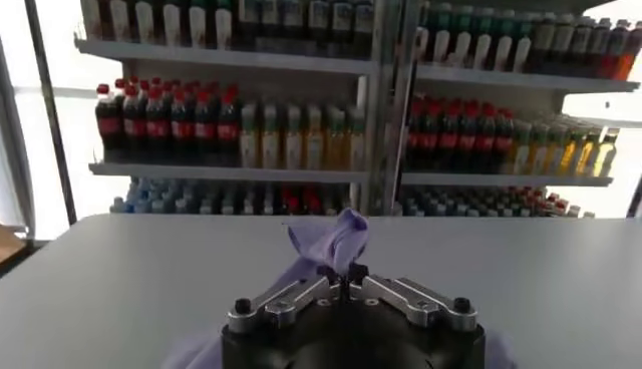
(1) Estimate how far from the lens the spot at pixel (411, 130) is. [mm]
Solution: Its depth is about 1142 millimetres.
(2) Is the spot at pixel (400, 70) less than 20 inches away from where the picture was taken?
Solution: no
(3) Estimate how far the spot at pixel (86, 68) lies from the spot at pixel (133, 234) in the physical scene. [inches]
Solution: Around 54.2 inches, point to point.
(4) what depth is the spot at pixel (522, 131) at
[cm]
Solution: Estimated at 120.1 centimetres.
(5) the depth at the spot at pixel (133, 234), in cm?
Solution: Approximately 50.6 centimetres.
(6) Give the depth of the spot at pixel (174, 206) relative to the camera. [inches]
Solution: 46.0 inches, roughly.
